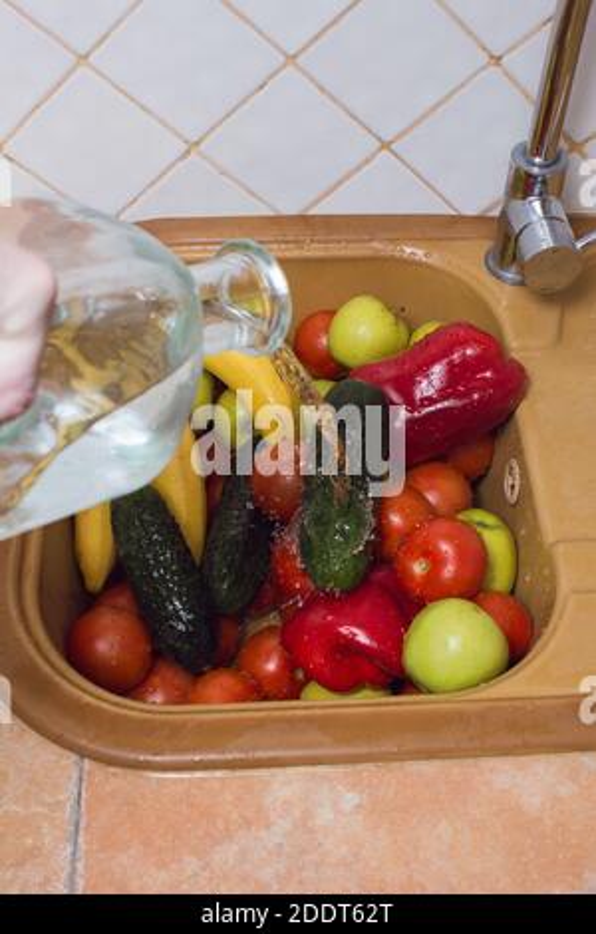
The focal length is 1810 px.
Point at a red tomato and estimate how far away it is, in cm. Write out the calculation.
Position in the image: (442, 561)
Opposite edges: (398, 577), (483, 547)
Size in the image = √((483 - 398)² + (577 - 547)²) = 90 px
Real size ≈ 6.2 cm
Depth = focal length · real size / size in the image = 1810 · 6.2 / 90 = 124.7 cm
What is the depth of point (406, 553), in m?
1.255
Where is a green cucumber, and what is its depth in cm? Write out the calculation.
Position in the image: (165, 579)
Opposite edges: (132, 493), (201, 670)
Size in the image = √((201 - 132)² + (670 - 493)²) = 190 px
Real size ≈ 13.0 cm
Depth = focal length · real size / size in the image = 1810 · 13.0 / 190 = 123.8 cm
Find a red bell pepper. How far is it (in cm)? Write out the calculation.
Position in the image: (449, 388)
Opposite edges: (392, 404), (523, 368)
Size in the image = √((523 - 392)² + (404 - 368)²) = 136 px
Real size ≈ 9.8 cm
Depth = focal length · real size / size in the image = 1810 · 9.8 / 136 = 130.4 cm
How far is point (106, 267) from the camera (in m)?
0.934
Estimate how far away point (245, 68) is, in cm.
130.4
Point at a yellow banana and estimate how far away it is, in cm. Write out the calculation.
Position in the image: (185, 495)
Opposite edges: (185, 428), (197, 561)
Size in the image = √((197 - 185)² + (561 - 428)²) = 134 px
Real size ≈ 9.5 cm
Depth = focal length · real size / size in the image = 1810 · 9.5 / 134 = 128.3 cm
